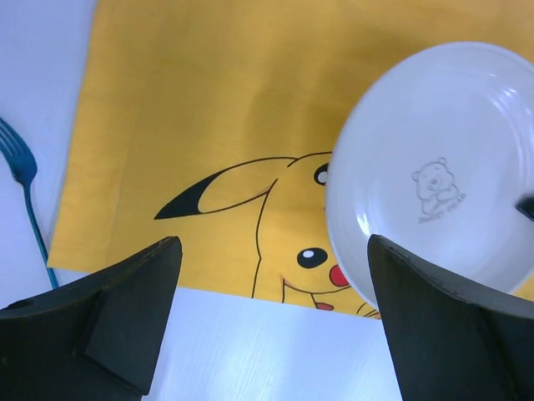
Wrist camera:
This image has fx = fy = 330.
**Question:** In the camera image, does the blue fork near <21, 160> fail to be on the gripper's left?
**Answer:** No.

**Question:** Which answer, right or left, is the true side of the gripper where the blue fork near <21, 160> sits in the camera view?
**Answer:** Left.

